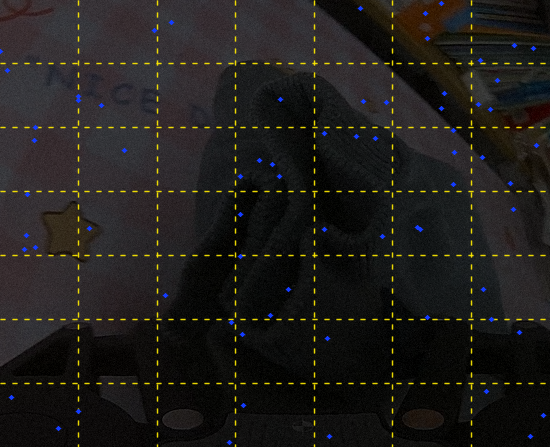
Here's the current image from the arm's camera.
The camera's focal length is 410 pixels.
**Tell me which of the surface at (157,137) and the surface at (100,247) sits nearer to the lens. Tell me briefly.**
The nearer one is the surface at (100,247).

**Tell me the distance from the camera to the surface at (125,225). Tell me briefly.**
Looks like 16.8cm.

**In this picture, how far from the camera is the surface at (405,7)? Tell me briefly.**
That's 40.6cm.

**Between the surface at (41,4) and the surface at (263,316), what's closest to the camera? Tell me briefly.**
The surface at (263,316) is closer to the camera.

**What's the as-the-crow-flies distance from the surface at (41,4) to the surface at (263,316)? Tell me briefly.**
20.3cm

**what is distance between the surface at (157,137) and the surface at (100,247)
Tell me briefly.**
Best guess: 6.7cm.

